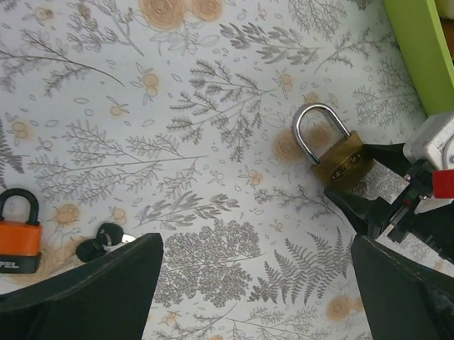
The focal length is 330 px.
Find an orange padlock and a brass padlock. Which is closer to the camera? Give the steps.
Orange padlock: pixel (19, 237), depth ≈ 27.5 cm
Brass padlock: pixel (345, 164), depth ≈ 37.4 cm
Depths: 27.5 < 37.4
Answer: orange padlock
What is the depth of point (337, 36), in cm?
35.7
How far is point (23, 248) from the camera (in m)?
0.28
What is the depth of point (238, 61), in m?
0.33
